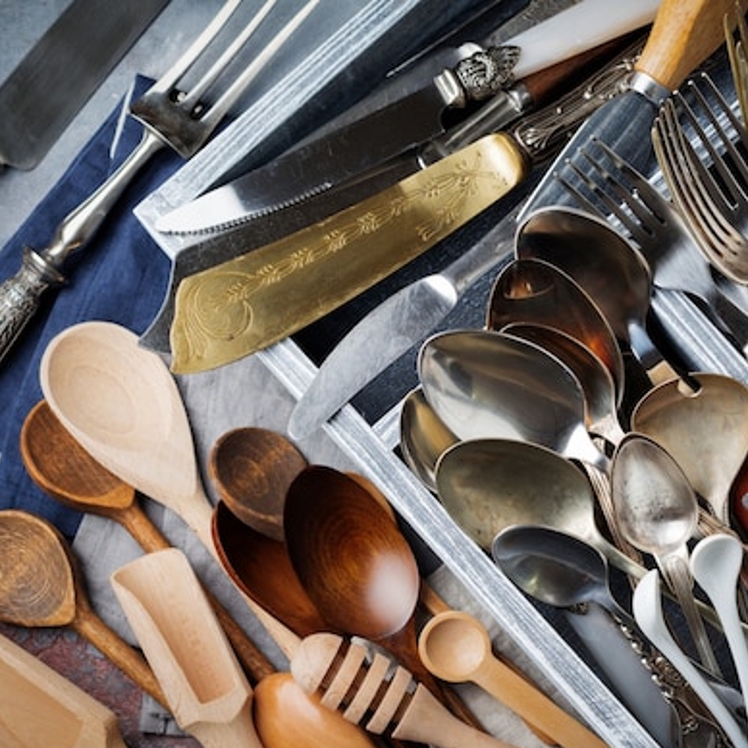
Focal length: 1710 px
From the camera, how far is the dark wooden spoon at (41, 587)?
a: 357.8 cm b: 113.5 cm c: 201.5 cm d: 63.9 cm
d
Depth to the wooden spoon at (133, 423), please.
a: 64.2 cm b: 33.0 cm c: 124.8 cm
a
